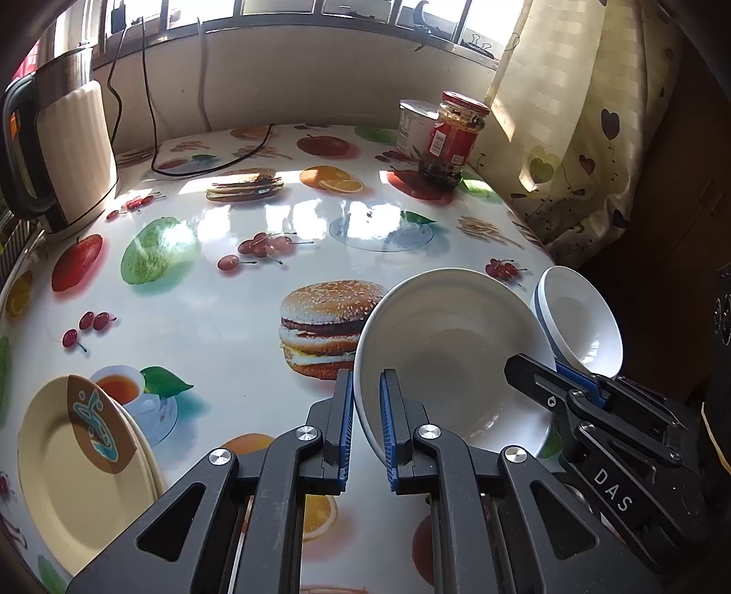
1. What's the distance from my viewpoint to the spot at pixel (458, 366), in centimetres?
15.4 cm.
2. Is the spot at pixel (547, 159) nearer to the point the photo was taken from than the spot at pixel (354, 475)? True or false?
False.
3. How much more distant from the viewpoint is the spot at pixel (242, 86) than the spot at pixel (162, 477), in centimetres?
23.3 cm.
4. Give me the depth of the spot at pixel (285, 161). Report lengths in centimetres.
33.3 cm.
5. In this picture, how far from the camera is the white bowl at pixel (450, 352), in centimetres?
15.4 cm.
